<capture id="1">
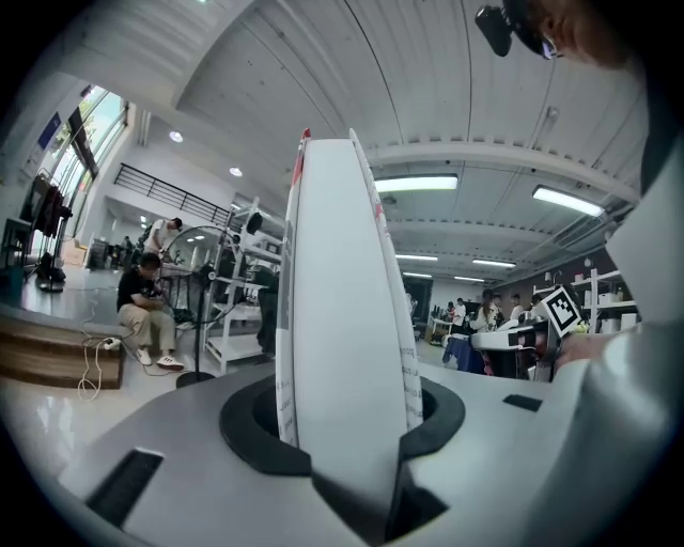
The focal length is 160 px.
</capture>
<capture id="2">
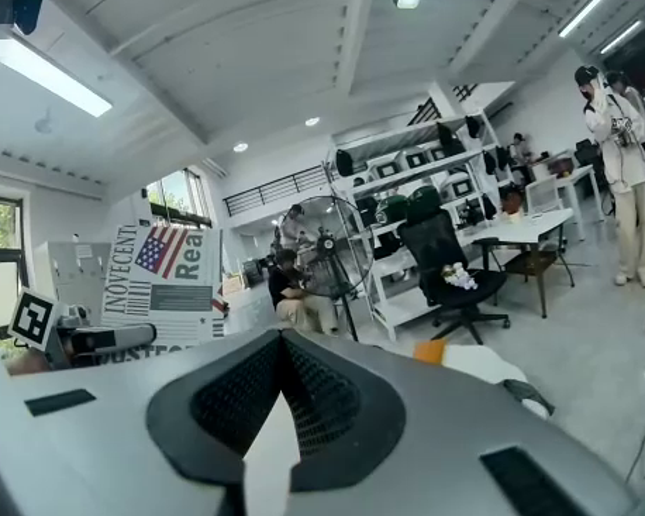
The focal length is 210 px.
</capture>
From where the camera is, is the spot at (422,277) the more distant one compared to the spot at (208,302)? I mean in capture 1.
yes
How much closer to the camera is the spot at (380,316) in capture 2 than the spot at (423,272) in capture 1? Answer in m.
2.67 meters
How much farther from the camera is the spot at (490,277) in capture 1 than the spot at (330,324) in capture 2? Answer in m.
1.83 meters
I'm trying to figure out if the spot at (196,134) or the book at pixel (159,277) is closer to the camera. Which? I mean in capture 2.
the book at pixel (159,277)
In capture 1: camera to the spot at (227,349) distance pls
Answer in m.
1.64 meters
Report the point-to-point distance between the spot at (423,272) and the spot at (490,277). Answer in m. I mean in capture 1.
2.33 meters
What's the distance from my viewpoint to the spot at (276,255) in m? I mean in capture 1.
2.00 meters
